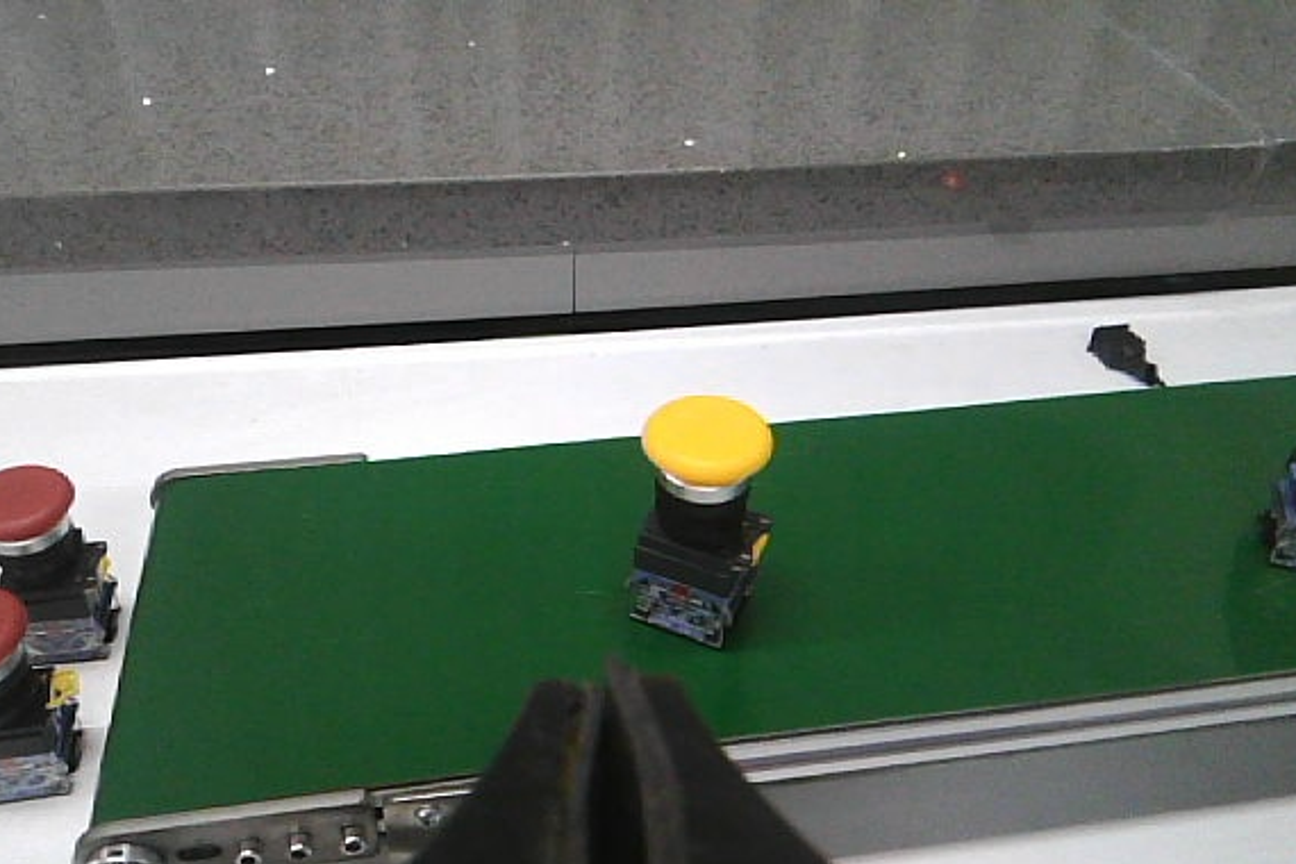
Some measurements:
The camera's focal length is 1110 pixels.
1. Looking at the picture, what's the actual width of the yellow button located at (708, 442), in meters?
0.037 m
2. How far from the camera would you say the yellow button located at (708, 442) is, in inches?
12.7 in
